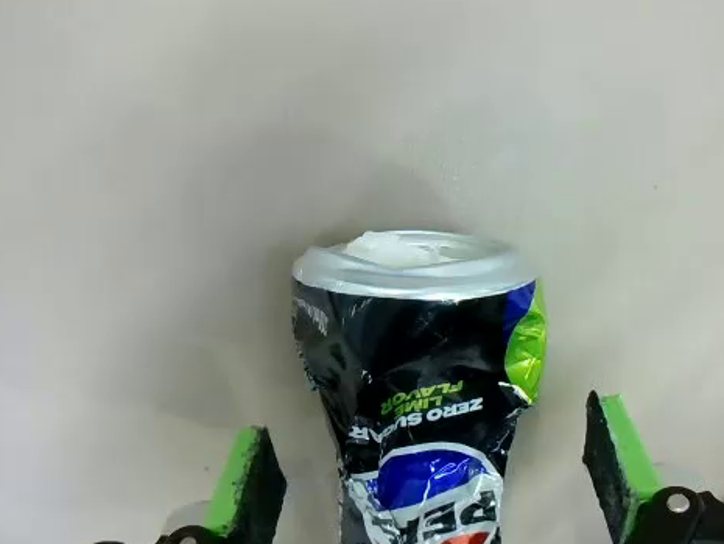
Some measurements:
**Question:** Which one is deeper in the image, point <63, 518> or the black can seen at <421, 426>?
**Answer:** point <63, 518>

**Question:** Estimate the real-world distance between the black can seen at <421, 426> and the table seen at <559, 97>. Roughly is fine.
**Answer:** roughly 10 centimeters

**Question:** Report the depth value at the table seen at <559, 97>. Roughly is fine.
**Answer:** roughly 15 centimeters

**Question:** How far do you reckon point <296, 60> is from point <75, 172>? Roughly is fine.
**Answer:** roughly 7 centimeters

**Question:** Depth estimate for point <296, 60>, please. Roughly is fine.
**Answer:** roughly 15 centimeters

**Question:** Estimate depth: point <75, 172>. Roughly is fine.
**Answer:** roughly 15 centimeters

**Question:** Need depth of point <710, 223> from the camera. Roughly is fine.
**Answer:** roughly 16 centimeters

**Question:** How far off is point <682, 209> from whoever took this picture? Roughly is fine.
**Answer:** roughly 16 centimeters

